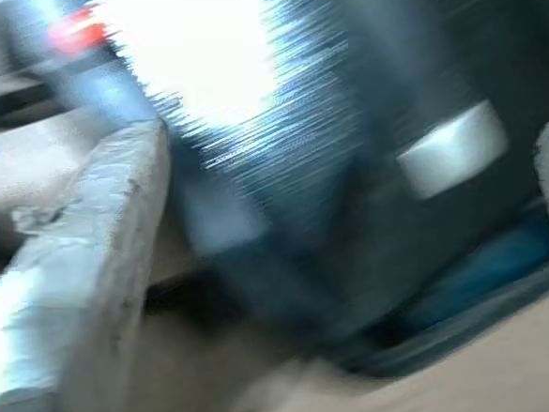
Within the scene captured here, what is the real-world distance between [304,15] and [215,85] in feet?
0.158

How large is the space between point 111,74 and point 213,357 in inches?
9.54

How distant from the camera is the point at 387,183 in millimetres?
270

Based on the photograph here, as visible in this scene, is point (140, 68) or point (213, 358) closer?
point (140, 68)

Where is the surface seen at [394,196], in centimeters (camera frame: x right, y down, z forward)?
(5.5, -0.5, 27.2)

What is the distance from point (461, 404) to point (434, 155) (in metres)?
0.274

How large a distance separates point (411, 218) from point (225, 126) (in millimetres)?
95

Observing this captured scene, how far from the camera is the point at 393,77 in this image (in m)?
0.264

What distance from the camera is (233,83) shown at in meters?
0.249

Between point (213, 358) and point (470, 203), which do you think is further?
point (213, 358)

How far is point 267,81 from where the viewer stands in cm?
25.2

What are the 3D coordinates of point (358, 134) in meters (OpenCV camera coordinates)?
(0.038, -0.032, 0.264)

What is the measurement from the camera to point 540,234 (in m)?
0.282

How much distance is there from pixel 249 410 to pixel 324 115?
0.254 metres

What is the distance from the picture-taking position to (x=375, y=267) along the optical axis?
10.82 inches

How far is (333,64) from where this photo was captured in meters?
0.257

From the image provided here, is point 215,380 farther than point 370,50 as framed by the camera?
Yes

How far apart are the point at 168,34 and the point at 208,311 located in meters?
0.225

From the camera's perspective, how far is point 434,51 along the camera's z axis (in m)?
0.267

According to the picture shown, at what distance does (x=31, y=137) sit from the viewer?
1.244 ft

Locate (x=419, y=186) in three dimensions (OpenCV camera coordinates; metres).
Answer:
(0.067, -0.009, 0.274)
